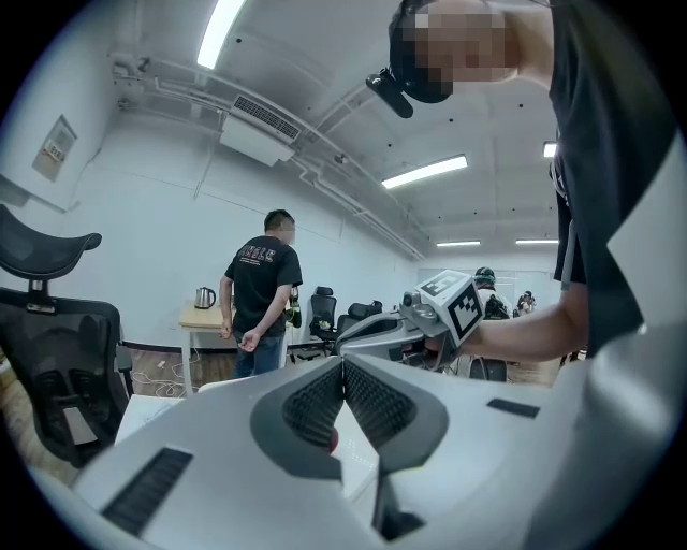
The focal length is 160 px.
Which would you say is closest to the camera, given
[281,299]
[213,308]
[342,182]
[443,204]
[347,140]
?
[281,299]

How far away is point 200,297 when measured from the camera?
4.429 ft

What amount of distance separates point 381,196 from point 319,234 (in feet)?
6.285

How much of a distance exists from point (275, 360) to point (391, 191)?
405.7cm

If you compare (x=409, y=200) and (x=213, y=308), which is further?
(x=409, y=200)

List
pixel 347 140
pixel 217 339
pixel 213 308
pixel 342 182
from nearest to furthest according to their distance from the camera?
pixel 213 308, pixel 217 339, pixel 347 140, pixel 342 182

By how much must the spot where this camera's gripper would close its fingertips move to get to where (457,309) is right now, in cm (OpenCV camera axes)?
(12.3, -1.4, 5.0)

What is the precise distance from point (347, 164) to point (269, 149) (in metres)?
1.435

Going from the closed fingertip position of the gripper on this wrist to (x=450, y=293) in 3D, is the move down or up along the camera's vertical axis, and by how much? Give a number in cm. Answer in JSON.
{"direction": "up", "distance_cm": 3.2}

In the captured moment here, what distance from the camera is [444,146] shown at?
2.036 meters

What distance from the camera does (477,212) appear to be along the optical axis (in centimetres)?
360.5

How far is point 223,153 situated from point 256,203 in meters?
0.948

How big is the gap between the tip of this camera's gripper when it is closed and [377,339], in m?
0.083

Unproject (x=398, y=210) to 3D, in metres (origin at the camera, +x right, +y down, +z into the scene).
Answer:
(1.562, -1.814, 4.183)

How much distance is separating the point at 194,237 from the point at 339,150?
7.353 ft

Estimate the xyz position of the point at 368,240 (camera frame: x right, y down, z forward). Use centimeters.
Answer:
(66.8, -89.6, 403.8)

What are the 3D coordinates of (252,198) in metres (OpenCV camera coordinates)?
(-1.369, -1.178, 2.152)

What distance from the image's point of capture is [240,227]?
6.819 feet

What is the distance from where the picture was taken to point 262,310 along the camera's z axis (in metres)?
0.943

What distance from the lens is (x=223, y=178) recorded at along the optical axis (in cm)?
181.3

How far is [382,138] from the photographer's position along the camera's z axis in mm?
2162

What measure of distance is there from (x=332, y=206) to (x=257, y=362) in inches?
121.51

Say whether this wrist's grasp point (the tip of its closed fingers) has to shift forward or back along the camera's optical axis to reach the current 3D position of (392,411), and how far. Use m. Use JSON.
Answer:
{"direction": "back", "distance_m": 0.046}

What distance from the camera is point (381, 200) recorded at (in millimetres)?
3810

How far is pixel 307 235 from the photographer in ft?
9.383

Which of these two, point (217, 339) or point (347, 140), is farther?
point (347, 140)

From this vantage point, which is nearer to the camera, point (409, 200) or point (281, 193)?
point (281, 193)
